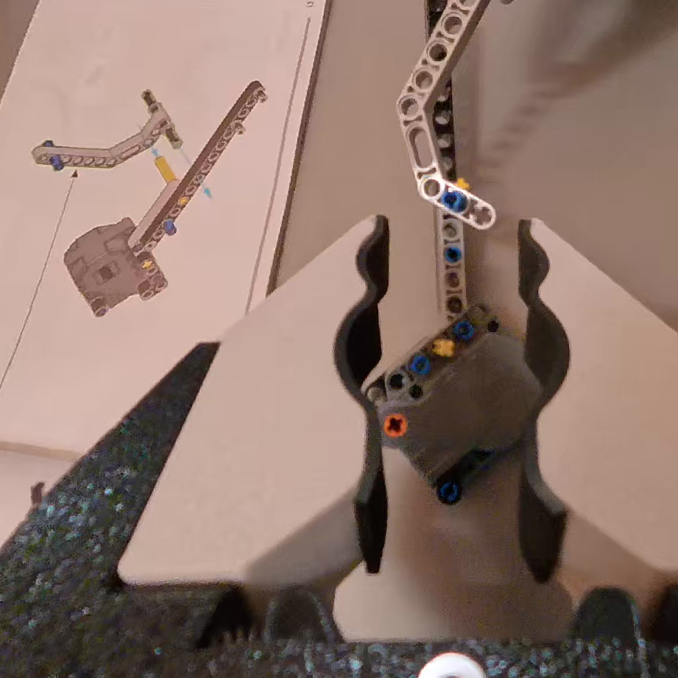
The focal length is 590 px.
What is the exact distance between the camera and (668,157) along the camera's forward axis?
0.628 feet

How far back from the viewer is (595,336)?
90 millimetres

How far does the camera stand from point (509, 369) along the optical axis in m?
0.17

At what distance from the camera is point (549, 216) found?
0.653ft

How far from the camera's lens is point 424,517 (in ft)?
0.62

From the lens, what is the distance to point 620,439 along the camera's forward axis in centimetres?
7.4

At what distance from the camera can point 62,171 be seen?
0.830 ft

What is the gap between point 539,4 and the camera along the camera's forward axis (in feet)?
0.72

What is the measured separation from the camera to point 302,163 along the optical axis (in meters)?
0.23

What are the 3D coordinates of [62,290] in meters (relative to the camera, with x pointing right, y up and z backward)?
(-0.094, 0.021, -0.240)
